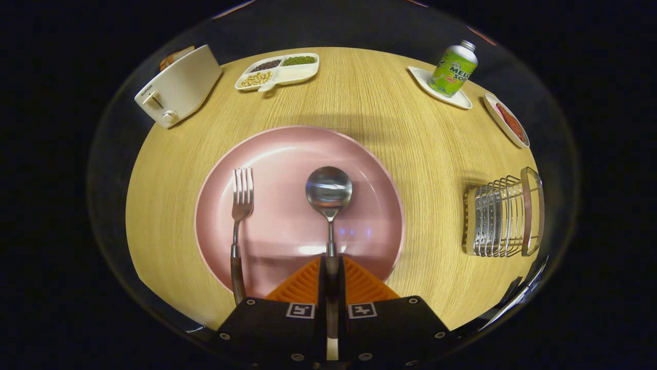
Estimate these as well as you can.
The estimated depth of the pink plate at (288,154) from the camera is 7.0 inches.
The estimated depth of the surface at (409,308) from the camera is 2.2 inches.
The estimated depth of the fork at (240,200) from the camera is 6.4 inches.
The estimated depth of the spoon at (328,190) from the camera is 6.0 inches.
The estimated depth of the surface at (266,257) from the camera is 6.0 inches.
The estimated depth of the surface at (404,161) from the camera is 7.6 inches.
